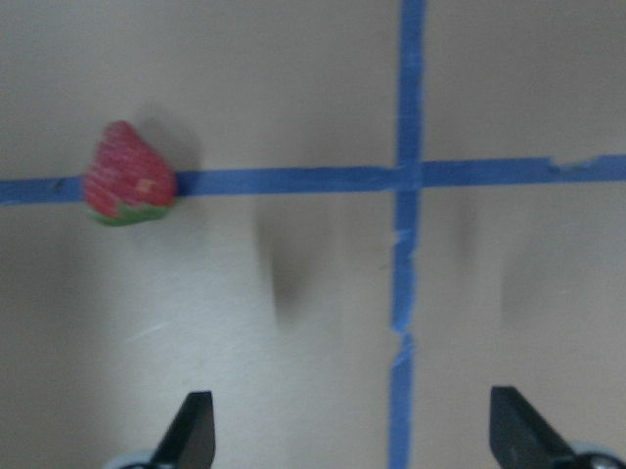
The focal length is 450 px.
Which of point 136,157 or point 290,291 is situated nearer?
point 136,157

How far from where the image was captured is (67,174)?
0.177m

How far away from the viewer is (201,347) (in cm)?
18.5

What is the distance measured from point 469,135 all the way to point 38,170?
16.6 centimetres

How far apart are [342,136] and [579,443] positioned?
15.8 cm

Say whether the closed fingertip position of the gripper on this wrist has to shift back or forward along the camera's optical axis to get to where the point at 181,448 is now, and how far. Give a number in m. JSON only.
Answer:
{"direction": "back", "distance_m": 0.048}

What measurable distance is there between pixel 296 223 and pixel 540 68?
0.105m

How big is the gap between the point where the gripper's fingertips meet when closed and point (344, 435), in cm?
3.7

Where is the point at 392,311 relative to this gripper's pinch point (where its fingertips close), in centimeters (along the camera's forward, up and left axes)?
(1.9, 2.8, -1.9)

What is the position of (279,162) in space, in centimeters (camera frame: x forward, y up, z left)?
(17.3, 2.8, 1.3)

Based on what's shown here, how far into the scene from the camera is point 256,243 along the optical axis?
17.8 centimetres

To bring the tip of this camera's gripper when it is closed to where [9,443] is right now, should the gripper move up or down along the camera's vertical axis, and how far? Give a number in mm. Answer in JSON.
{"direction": "down", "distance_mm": 32}

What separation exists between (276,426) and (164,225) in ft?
0.310

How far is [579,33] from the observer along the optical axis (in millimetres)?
162

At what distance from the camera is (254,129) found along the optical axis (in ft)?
0.562

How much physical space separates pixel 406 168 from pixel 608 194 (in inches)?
3.02

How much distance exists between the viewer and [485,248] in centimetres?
17.5

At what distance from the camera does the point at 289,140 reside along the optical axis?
0.171 metres

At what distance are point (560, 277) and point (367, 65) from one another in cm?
10.9

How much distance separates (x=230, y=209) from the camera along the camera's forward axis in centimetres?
17.6

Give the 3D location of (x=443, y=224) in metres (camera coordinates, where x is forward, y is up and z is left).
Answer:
(0.174, 0.005, -0.049)

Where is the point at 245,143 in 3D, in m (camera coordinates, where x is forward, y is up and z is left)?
(0.172, 0.035, 0.026)

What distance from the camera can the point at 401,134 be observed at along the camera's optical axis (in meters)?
0.169

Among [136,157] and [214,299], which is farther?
[214,299]
